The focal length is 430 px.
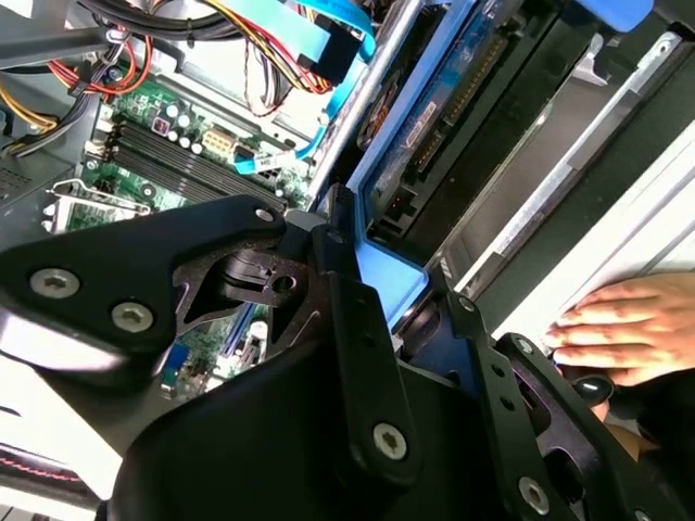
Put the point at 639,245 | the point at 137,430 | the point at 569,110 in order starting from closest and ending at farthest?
the point at 137,430, the point at 569,110, the point at 639,245

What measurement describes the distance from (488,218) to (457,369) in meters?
0.12

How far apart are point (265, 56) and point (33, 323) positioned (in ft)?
0.79

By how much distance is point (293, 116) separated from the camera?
0.31 metres

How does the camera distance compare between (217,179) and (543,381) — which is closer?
(543,381)

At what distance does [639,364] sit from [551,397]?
1.105 ft

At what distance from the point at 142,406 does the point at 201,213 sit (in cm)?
4.6

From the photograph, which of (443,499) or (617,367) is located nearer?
(443,499)

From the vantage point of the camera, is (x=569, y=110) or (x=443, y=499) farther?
(x=569, y=110)

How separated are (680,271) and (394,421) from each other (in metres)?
0.43

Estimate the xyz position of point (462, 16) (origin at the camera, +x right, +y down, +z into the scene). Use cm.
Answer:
(3.5, -7.4, 13.0)

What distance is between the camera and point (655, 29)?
0.14 meters

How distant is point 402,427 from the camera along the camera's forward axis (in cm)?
6.8

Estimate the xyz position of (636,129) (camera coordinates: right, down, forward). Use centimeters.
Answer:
(10.4, -4.6, 15.2)

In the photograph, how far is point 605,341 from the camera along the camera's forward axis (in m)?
0.37

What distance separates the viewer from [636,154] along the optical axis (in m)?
0.16

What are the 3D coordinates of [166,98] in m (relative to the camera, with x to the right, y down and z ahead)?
(-0.126, -0.112, 0.299)

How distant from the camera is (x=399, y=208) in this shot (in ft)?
0.46

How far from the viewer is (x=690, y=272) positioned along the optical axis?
1.244 feet

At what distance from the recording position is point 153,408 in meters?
0.07

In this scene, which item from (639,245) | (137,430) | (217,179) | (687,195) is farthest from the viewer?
(639,245)

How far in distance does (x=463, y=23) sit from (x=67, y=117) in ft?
0.93

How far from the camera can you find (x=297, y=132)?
12.60 inches
